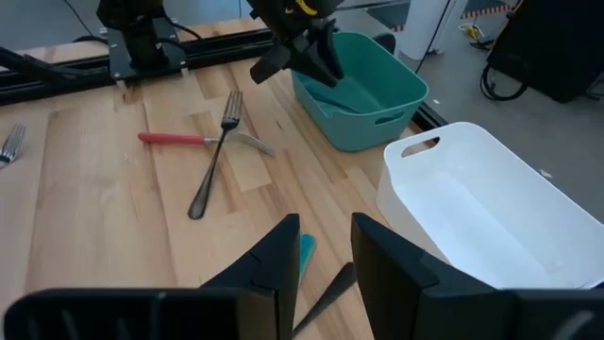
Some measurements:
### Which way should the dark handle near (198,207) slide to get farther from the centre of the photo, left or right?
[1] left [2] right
[1]

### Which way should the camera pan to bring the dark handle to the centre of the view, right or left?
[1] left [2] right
[1]

